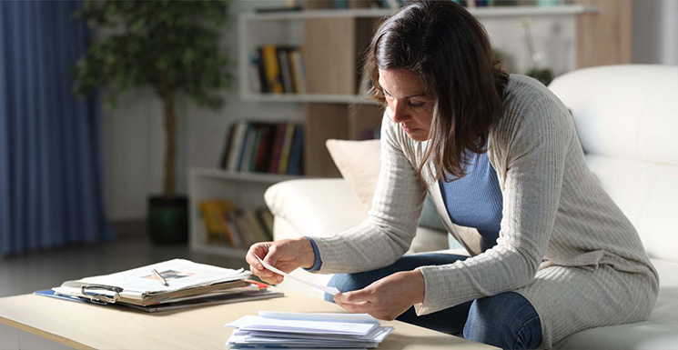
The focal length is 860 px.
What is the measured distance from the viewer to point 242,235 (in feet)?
14.1

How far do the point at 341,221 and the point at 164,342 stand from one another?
101cm

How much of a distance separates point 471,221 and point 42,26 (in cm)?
324

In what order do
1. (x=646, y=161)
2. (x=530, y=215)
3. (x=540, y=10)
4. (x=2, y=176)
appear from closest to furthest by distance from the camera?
1. (x=530, y=215)
2. (x=646, y=161)
3. (x=540, y=10)
4. (x=2, y=176)

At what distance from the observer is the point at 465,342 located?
51.6 inches

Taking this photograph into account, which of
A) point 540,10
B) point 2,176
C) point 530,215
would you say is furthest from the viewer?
point 2,176

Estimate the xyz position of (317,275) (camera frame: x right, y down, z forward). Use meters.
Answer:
(-0.05, 0.25, 2.10)

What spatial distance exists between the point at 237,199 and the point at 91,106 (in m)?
0.91

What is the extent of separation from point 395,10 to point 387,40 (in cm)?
237

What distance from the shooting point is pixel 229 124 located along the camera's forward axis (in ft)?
15.5

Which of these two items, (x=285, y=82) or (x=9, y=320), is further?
(x=285, y=82)

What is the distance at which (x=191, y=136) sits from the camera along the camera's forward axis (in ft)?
16.1

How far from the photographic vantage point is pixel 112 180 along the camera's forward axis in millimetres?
4828

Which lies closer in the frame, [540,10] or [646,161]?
[646,161]

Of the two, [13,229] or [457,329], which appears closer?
[457,329]

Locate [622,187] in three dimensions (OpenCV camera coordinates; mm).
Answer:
(718, 32, 2172)

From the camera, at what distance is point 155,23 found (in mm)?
4281

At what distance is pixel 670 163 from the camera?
2.15 m

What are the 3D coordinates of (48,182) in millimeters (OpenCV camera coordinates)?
(-1467, 37, 4340)

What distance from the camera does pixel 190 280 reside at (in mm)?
1578

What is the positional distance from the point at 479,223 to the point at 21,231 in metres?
3.18

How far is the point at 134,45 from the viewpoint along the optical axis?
168 inches

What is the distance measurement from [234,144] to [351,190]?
1.98 meters
